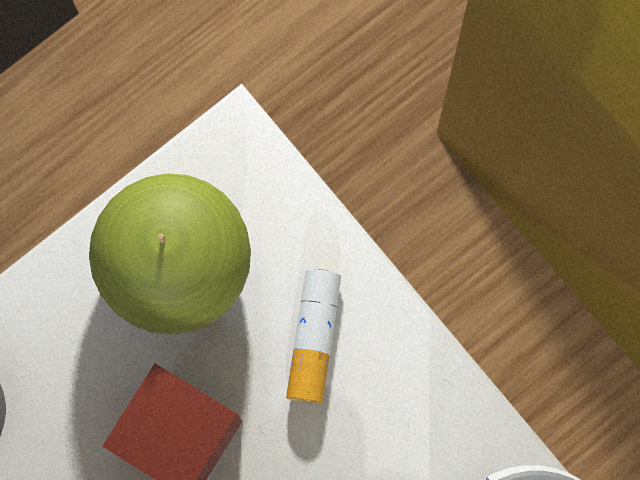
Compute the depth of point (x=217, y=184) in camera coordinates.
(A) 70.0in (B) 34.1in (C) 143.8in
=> B
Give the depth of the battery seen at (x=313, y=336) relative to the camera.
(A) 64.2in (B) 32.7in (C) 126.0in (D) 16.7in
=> B
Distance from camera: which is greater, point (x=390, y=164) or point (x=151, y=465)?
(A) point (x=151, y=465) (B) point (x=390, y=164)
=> B
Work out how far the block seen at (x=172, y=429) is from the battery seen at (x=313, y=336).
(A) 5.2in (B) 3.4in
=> B
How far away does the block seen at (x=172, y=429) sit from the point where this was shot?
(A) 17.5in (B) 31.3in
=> B
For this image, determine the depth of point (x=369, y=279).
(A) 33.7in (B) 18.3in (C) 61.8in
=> A
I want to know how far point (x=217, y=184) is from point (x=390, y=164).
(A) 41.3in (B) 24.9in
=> B
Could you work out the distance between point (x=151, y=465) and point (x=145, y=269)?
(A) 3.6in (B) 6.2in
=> A
